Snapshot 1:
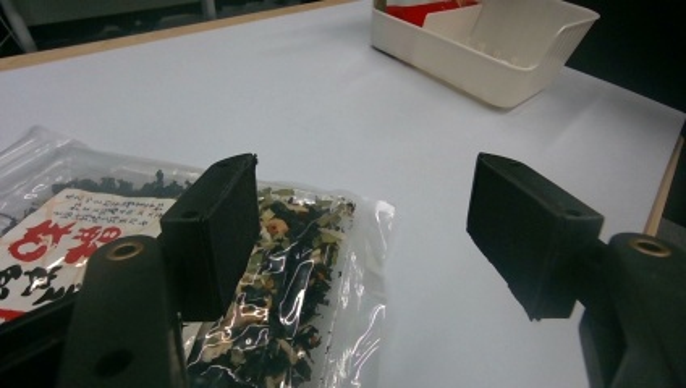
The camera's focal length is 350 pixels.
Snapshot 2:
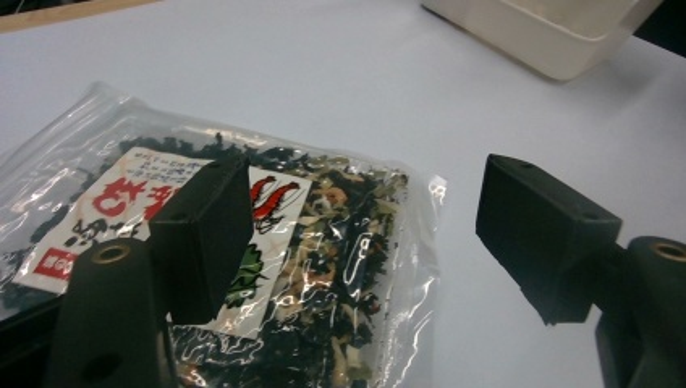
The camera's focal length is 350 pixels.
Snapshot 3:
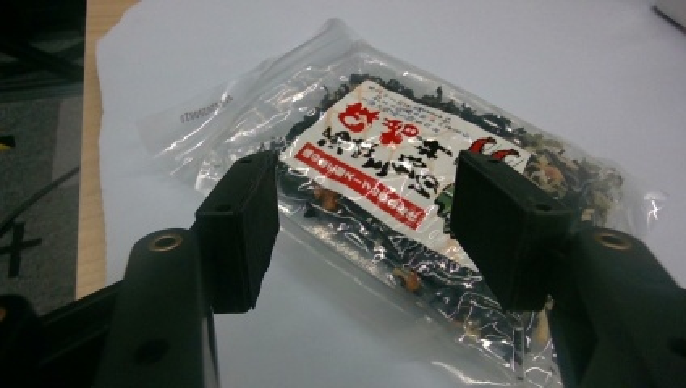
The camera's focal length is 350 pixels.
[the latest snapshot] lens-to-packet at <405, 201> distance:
7.3 inches
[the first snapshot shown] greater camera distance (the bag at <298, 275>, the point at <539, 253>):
the bag at <298, 275>
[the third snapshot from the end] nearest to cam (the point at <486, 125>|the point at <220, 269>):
the point at <220, 269>
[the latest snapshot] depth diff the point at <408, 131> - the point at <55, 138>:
-31.1 inches
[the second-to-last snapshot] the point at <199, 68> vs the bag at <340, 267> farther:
the point at <199, 68>
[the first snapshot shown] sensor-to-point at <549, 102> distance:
17.0 inches
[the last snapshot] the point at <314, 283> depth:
7.0 inches
